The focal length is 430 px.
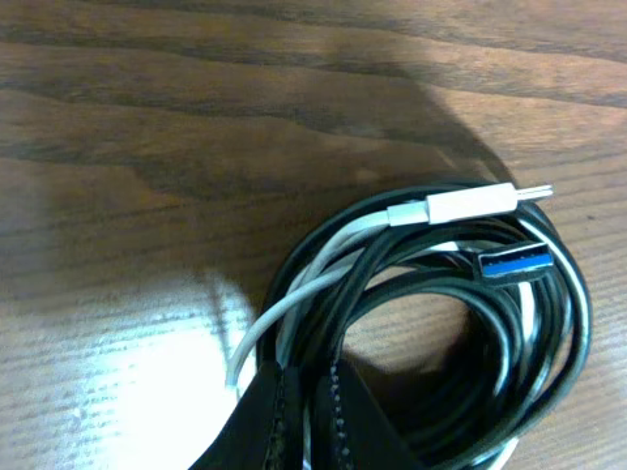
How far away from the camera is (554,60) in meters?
0.138

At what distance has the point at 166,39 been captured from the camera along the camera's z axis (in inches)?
4.02

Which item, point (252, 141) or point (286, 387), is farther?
point (252, 141)

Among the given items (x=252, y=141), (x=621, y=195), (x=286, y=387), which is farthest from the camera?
(x=621, y=195)

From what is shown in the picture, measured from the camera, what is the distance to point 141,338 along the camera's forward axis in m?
0.115

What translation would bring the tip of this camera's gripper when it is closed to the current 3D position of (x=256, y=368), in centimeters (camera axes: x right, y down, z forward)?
(-1.4, 0.4, 2.5)

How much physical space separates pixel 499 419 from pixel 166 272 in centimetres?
11.2

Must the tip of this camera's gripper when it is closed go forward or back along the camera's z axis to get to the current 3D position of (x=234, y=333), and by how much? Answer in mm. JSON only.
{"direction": "forward", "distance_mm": 27}

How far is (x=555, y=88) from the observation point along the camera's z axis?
140 millimetres

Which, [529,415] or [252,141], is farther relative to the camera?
[529,415]

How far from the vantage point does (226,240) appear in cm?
11.6

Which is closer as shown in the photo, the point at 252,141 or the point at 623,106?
the point at 252,141

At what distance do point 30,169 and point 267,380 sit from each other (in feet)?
0.244

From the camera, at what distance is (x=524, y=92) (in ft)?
0.449

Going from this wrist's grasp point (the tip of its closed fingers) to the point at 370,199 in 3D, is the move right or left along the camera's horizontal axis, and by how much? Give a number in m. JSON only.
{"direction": "right", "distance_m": 0.018}

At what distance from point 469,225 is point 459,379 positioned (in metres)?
0.057

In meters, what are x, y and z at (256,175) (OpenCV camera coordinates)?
(-0.015, -0.016, 0.115)

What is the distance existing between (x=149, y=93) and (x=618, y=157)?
0.161m

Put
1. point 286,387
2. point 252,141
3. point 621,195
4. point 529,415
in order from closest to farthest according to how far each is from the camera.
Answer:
1. point 286,387
2. point 252,141
3. point 529,415
4. point 621,195

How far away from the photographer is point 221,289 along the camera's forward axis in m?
0.119

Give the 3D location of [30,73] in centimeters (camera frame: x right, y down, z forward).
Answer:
(-6.4, -3.7, 9.5)

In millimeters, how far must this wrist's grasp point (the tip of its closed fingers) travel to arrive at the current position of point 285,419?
18

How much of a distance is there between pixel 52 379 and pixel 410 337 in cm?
10.6

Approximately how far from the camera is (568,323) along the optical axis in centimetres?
13.7

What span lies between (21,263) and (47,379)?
0.032 metres

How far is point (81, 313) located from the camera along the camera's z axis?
0.356 feet

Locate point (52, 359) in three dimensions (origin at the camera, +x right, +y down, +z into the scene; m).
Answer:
(-0.068, 0.032, 0.109)
